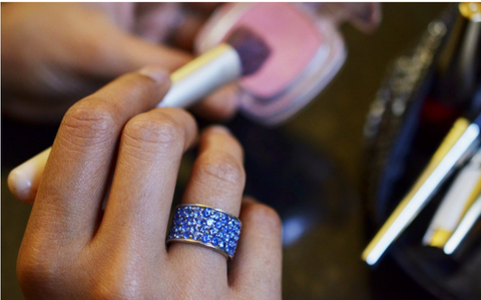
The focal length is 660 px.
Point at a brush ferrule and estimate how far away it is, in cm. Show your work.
Position in the image: (202, 76)
Edge pixels: (157, 106), (237, 54)
Span in the image = sqrt((237 - 157)^2 + (106 - 54)^2) = 95 px
Real span: about 3.6 cm
Depth = focal length * real span / span in the image = 660 * 3.6 / 95 = 25.0 cm
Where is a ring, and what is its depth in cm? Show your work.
Position in the image: (205, 228)
Edge pixels: (173, 220), (238, 236)
Span in the image = sqrt((238 - 173)^2 + (236 - 220)^2) = 67 px
Real span: about 2.1 cm
Depth = focal length * real span / span in the image = 660 * 2.1 / 67 = 20.7 cm
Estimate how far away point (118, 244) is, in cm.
19.7
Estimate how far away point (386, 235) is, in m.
0.23
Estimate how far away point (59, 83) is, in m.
0.28
